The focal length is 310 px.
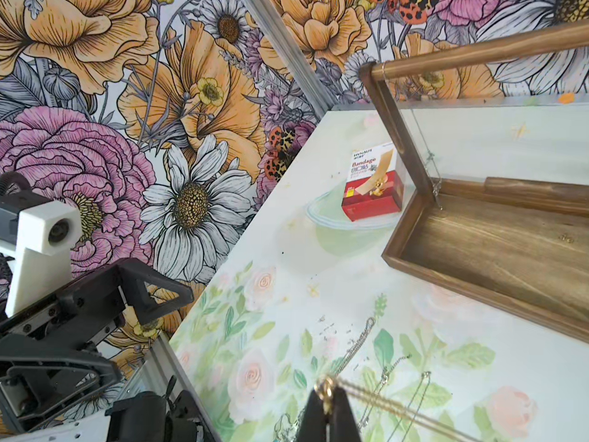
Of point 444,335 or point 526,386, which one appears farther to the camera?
point 444,335

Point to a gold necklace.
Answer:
(419, 418)

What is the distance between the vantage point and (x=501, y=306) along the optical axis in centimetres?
35.6

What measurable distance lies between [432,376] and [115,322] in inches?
14.46

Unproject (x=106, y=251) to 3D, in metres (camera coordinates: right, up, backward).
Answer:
(-0.398, -0.063, -0.712)

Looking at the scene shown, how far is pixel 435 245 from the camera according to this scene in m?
0.456

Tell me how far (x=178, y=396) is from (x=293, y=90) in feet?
2.434

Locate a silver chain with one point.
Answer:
(425, 152)

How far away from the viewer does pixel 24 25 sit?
0.569 meters

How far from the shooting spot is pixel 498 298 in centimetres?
34.8

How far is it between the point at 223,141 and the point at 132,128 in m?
0.195

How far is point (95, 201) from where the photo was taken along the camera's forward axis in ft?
2.240

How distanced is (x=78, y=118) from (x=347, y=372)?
64.9cm

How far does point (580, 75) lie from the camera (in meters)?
0.439

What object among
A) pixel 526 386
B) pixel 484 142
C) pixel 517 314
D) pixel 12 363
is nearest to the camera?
pixel 12 363

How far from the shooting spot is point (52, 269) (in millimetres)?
285

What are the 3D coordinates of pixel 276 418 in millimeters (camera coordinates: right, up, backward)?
(-26, -285, -483)

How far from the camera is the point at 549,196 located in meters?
0.372

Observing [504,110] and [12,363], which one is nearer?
[12,363]
